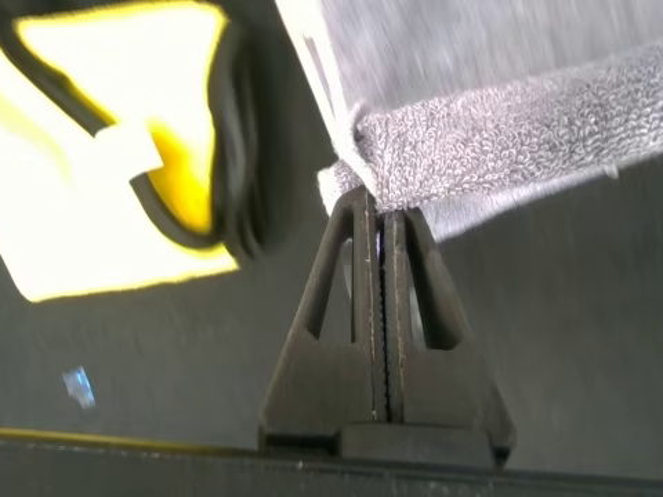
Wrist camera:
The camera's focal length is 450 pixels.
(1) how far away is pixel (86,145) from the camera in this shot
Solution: 212 mm
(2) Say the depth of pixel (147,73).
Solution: 206 mm
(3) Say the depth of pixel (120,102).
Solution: 214 mm
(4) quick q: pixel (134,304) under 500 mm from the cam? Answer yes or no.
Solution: yes
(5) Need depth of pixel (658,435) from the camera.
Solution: 267 mm
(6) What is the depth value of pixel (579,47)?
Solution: 215 mm
